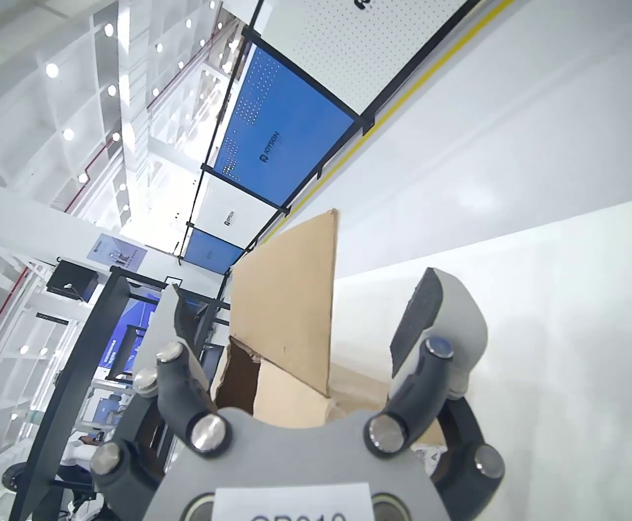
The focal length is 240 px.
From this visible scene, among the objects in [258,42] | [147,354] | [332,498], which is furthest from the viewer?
[258,42]

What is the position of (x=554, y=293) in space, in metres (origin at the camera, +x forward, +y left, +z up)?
(0.177, -0.202, -0.029)

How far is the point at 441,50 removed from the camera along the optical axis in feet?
4.997

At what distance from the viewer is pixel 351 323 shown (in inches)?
15.98

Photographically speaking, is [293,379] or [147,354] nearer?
[147,354]

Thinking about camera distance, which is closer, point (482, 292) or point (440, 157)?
point (482, 292)

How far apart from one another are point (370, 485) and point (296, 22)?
2.183 m

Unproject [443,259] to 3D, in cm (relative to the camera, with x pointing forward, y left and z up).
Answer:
(28.0, -16.5, -0.3)

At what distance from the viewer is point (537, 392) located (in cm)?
16.5

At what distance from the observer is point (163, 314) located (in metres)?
0.095

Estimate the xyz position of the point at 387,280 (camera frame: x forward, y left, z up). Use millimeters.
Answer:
(359, -122, -36)

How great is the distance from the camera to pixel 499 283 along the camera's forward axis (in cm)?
21.6

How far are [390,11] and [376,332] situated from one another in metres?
2.036

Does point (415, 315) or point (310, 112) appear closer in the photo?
point (415, 315)

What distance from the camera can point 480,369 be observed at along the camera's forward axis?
0.206 meters

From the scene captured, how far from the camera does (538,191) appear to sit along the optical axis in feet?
2.425

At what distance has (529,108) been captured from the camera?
2.818 feet

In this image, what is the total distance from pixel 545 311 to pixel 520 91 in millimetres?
1280

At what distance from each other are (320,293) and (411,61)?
86.29 inches

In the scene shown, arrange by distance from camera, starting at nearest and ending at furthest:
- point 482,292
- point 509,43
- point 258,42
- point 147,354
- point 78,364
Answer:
point 147,354 → point 482,292 → point 78,364 → point 509,43 → point 258,42

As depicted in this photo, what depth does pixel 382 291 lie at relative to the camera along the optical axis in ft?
1.185

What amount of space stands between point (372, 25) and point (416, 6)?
0.290 meters

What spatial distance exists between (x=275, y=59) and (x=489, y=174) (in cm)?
165.7
